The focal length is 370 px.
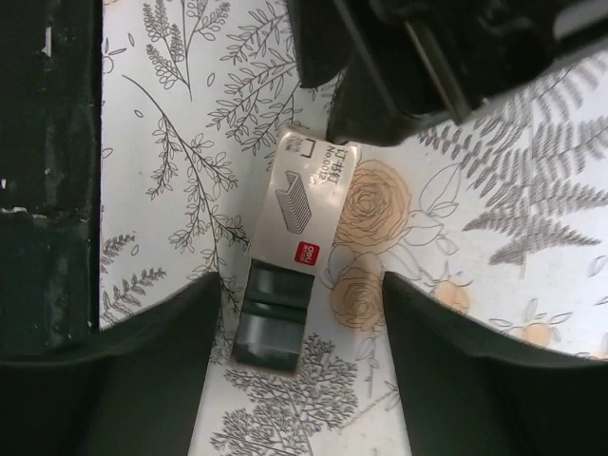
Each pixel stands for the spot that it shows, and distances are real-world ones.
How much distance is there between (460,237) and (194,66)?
13.5 cm

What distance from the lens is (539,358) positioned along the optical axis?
0.216ft

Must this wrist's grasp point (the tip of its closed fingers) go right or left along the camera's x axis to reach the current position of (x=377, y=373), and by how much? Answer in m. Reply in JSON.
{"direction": "right", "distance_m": 0.034}

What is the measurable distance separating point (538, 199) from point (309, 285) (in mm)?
107

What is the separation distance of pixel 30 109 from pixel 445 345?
0.18m

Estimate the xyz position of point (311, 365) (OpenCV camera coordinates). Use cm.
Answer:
(0.3, 6.0, 16.7)

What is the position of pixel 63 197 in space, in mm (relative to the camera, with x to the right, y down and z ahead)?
(-106, -15, 162)

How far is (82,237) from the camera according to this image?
6.41 inches

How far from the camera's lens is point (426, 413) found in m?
0.10

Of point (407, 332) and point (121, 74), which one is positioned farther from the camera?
point (121, 74)

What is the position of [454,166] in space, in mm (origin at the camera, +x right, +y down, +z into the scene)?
(65, -28, 160)

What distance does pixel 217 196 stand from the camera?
0.16m

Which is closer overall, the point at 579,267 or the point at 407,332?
the point at 407,332

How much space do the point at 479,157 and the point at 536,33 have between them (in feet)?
0.38

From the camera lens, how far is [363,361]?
16.7 cm

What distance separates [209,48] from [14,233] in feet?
0.39

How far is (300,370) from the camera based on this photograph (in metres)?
0.17

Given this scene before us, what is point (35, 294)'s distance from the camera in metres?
0.17

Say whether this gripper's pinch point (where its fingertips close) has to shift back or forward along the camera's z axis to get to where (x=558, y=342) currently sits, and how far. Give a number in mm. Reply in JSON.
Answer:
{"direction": "forward", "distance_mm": 19}

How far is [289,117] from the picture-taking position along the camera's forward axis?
0.16 metres

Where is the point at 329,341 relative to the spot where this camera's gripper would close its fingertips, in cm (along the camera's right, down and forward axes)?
(1.2, 3.0, 1.7)

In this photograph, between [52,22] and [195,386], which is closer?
[195,386]

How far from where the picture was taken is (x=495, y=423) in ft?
0.21

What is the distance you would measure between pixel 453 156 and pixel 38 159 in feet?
0.59

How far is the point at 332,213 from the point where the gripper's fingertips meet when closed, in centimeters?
3.0
